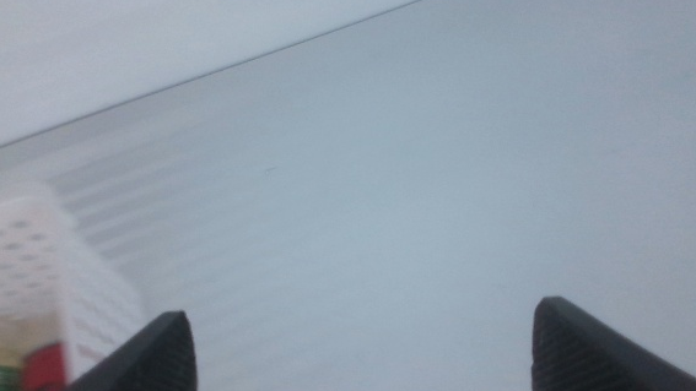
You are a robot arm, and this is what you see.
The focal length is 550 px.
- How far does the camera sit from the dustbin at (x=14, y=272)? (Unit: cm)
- 34.4 centimetres.
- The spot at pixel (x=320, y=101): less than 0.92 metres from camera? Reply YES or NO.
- YES.
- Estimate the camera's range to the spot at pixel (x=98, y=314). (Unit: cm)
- 31.3 centimetres.
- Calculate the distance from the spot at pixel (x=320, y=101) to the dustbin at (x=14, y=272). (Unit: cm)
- 26.8 centimetres.
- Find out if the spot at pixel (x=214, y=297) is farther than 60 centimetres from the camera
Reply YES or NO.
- NO.
